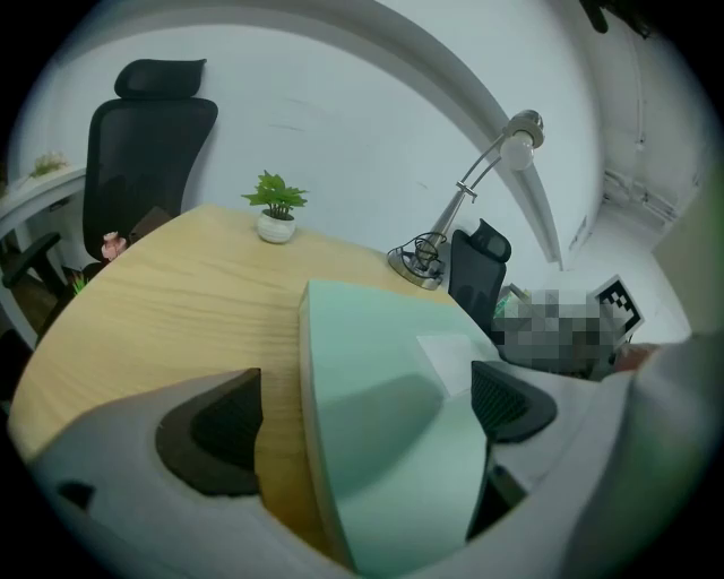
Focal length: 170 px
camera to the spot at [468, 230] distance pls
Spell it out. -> nine hundred forty-six millimetres
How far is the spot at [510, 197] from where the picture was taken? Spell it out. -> eight hundred sixty-three millimetres
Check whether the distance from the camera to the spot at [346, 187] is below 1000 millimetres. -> yes
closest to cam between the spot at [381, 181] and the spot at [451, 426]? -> the spot at [451, 426]
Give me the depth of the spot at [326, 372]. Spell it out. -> eighty-five millimetres
